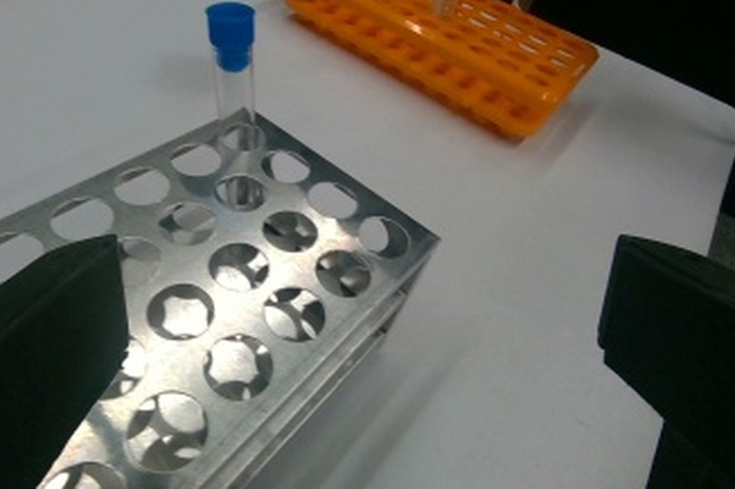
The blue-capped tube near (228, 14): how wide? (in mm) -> 13 millimetres
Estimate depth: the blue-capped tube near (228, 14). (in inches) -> 6.4 inches
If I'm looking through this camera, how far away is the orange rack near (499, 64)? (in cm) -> 34.1 centimetres
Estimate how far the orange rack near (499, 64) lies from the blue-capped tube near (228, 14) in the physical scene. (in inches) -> 9.5 inches
